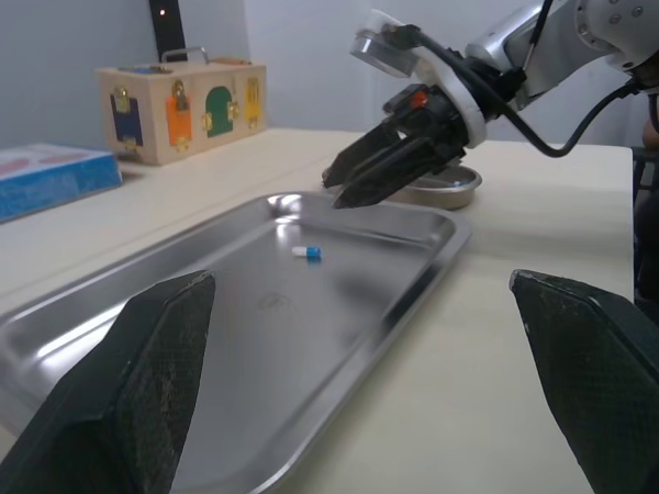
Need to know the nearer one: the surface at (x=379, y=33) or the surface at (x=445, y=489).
surface at (x=445, y=489)
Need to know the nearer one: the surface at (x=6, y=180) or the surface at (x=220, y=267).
surface at (x=220, y=267)
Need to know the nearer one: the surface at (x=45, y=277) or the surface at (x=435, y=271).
surface at (x=435, y=271)
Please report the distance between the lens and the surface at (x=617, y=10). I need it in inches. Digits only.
10.1
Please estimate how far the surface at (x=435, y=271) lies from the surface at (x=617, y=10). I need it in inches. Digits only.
7.5
